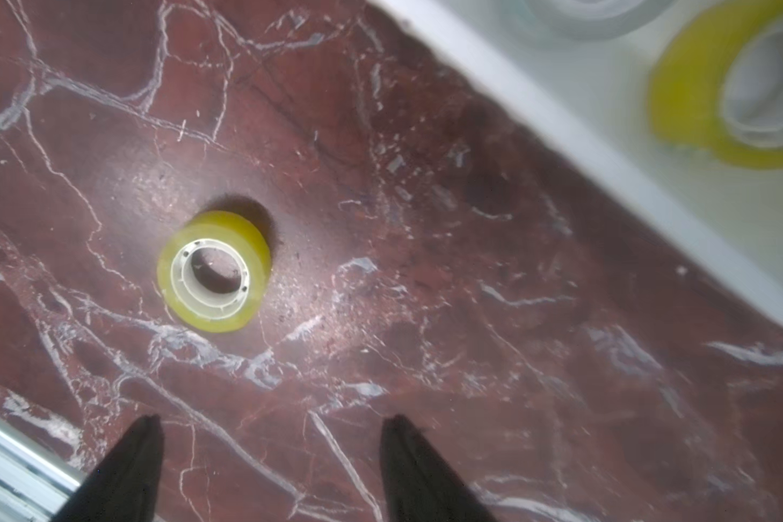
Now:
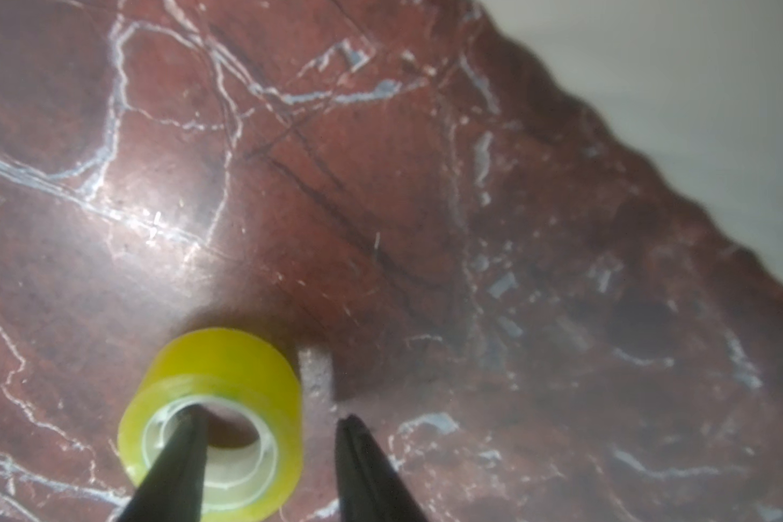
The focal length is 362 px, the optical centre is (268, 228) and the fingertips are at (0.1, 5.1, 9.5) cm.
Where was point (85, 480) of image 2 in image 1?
[136, 313]
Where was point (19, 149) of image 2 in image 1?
[104, 82]
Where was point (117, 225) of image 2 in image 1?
[160, 129]
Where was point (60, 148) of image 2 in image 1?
[129, 81]
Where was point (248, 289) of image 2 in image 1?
[239, 170]
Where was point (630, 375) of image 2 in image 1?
[484, 226]
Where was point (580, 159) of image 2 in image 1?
[434, 78]
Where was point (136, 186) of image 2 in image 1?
[172, 103]
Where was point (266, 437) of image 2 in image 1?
[244, 271]
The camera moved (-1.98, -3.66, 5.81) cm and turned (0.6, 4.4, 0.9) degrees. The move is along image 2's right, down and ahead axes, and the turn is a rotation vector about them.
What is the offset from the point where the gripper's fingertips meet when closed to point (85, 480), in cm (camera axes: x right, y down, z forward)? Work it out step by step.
Same point in image 1: (136, 313)
Lens distortion: small
Corrected for the turn = (136, 313) rotated by (-0.6, -4.4, -0.9) degrees = (105, 322)
Disparity in y = 322 − 480 = -158 px
Pixels from centre = 322 − 228 = 94 px
Depth = (focal length × move down − pixels from centre × move ahead) ÷ disparity = (362 × (-3.66) − 94 × 5.81) ÷ (-158) = (-1324.92 − 546.14) ÷ (-158) = -1871.06 ÷ (-158) = 11.8 cm
Right of the camera ≈ -6.0 cm
Down from the camera ≈ 7.7 cm
From the fingertips = (right, down, depth) − fingertips = (-6.0, 7.7, 11.8) − (0.1, 5.1, 9.5) = (-6.1, 2.6, 2.3) cm
Is that point where the fingertips would close? no
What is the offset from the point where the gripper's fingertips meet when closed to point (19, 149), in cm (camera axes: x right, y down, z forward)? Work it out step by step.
Same point in image 1: (104, 82)
Lens distortion: small, but non-square pixels can throw off triangulation
Depth by eye ≈ 9.0 cm
Right of the camera ≈ -6.2 cm
Down from the camera ≈ -1.8 cm
From the fingertips = (right, down, depth) − fingertips = (-6.2, -1.8, 9.0) − (0.1, 5.1, 9.5) = (-6.3, -6.9, -0.5) cm
Is that point where the fingertips would close? no
